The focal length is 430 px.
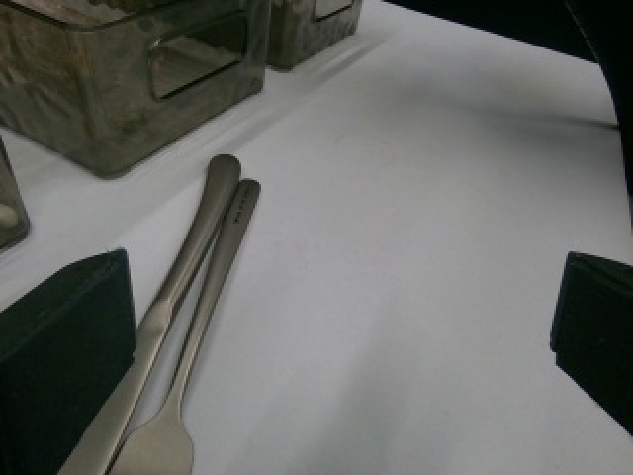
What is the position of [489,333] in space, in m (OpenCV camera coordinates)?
(0.076, 0.042, 0.190)

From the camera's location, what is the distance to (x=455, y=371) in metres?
0.173

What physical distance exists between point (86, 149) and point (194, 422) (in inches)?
5.81

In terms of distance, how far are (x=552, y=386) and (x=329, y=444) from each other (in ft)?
0.318

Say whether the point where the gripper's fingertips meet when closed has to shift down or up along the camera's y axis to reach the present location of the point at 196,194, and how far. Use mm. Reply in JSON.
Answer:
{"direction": "up", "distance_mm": 30}

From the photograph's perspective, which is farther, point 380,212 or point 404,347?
point 380,212

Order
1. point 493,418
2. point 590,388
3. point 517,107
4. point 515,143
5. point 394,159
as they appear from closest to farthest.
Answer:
point 590,388, point 493,418, point 394,159, point 515,143, point 517,107

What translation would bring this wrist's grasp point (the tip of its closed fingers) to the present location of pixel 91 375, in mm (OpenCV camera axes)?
(-44, 15, -43)

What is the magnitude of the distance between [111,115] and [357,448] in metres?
0.178

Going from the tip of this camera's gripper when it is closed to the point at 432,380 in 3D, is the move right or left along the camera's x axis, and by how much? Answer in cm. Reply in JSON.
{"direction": "right", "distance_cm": 3.8}

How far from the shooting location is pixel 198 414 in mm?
143

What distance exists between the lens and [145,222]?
0.204 m

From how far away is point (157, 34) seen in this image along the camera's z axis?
0.655 feet

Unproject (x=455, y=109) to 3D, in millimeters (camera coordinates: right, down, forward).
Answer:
(113, -103, 350)

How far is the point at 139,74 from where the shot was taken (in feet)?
0.662

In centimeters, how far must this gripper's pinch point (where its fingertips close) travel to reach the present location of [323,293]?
7.8

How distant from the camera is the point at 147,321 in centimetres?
16.1

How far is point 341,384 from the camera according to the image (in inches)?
6.29

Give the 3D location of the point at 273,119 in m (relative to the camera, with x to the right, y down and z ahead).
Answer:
(-0.029, -0.080, 0.292)

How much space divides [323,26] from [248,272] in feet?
0.874

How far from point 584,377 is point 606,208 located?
0.248 m

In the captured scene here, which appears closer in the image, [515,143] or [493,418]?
[493,418]

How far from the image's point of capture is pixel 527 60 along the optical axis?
0.463 m

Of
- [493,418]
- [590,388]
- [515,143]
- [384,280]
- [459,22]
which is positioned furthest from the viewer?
[459,22]

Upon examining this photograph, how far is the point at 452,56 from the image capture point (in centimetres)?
43.7

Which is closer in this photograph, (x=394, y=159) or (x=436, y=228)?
(x=436, y=228)

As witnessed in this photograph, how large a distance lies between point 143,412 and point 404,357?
0.099 metres
